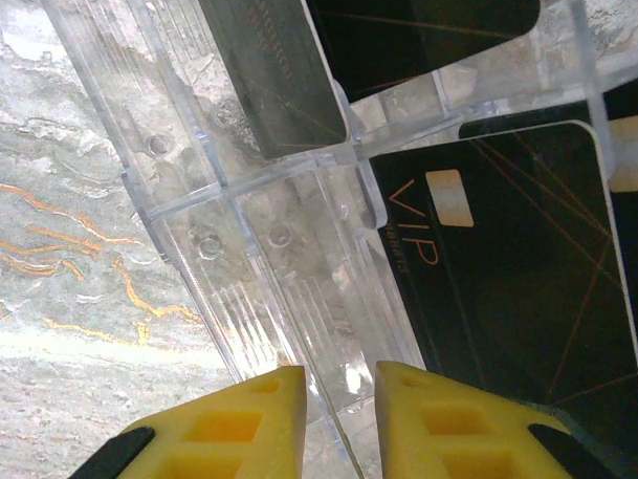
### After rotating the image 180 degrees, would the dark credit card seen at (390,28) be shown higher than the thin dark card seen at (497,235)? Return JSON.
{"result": "no"}

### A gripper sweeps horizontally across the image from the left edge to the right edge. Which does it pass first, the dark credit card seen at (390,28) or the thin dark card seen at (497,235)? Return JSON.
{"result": "the dark credit card"}

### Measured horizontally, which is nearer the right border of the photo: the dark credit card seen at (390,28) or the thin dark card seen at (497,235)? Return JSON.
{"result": "the thin dark card"}

